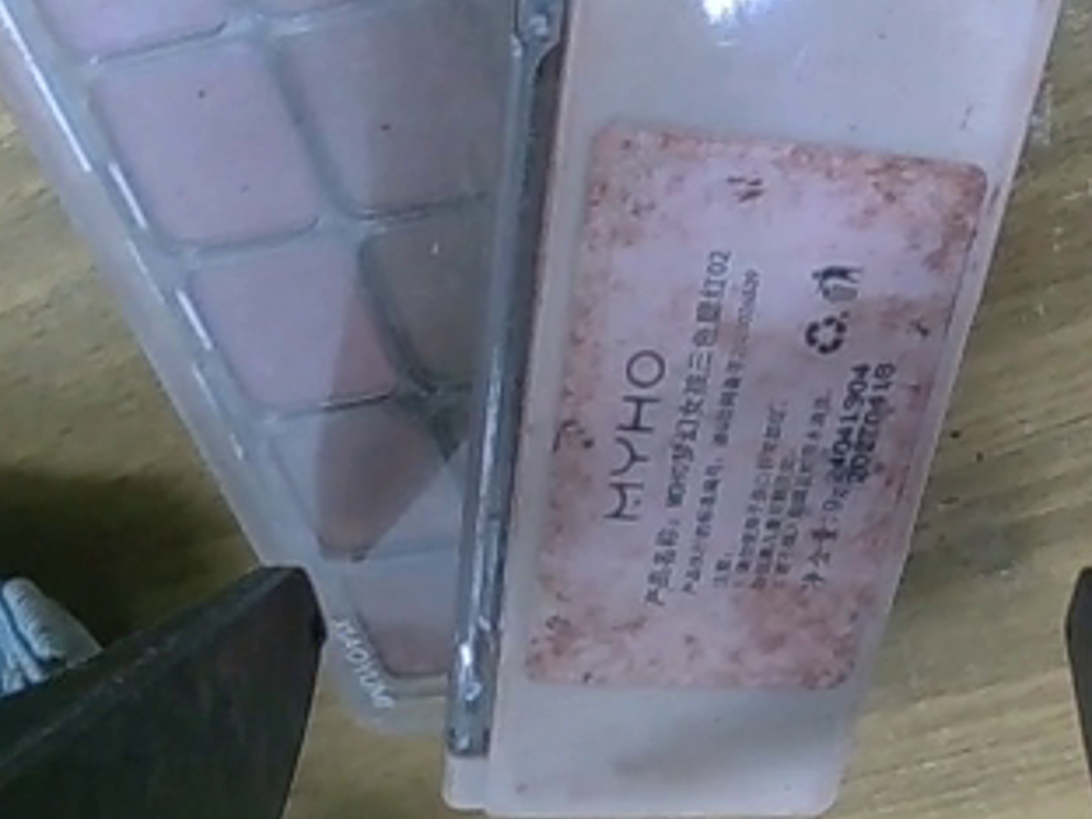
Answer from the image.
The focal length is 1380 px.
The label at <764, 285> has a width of 36 millimeters.
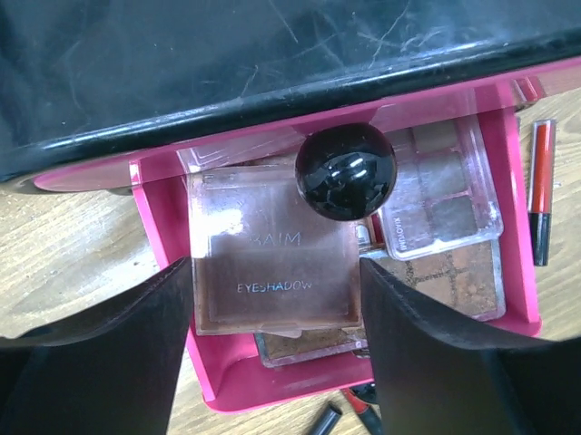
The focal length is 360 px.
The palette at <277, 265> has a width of 71 millimeters.
